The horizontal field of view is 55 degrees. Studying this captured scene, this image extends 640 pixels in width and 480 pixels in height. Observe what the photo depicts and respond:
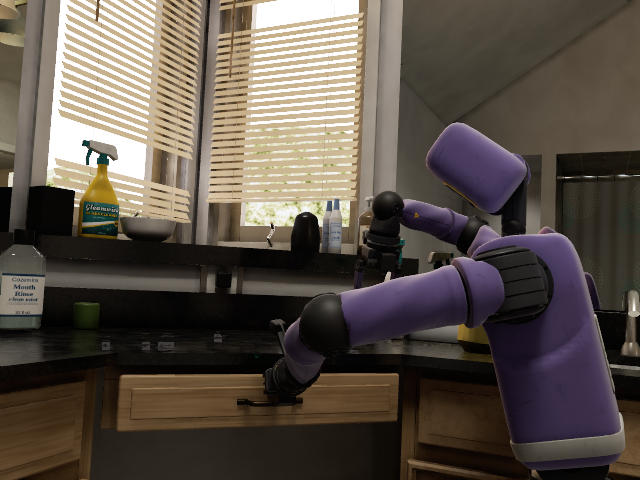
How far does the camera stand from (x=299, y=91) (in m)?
2.11

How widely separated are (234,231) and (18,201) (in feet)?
2.80

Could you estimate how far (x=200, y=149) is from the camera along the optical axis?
2294 mm

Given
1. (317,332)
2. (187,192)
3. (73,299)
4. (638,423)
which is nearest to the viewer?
(317,332)

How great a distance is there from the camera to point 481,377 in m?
1.27

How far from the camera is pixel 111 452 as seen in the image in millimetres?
1594

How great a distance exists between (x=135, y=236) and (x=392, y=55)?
1.00m

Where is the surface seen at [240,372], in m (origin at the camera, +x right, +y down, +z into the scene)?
(-0.158, 0.264, 1.221)

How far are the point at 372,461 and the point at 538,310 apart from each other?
3.995ft

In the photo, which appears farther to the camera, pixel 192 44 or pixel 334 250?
pixel 192 44

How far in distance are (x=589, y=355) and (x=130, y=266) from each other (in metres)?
1.19

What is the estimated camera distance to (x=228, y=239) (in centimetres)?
231.9

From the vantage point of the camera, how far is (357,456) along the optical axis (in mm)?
1830

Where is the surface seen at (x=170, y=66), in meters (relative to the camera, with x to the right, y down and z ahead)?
(-0.553, -0.642, 2.266)

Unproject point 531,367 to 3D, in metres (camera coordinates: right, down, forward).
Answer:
(0.296, 0.179, 0.858)

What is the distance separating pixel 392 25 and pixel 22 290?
1371mm

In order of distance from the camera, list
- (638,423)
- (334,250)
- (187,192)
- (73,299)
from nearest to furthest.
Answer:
1. (638,423)
2. (73,299)
3. (334,250)
4. (187,192)

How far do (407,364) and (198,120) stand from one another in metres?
1.37

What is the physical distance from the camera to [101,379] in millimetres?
1594

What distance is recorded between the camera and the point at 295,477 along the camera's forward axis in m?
1.76

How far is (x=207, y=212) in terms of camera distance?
2.24 meters

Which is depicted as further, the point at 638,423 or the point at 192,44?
the point at 192,44

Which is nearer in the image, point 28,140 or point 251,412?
point 251,412
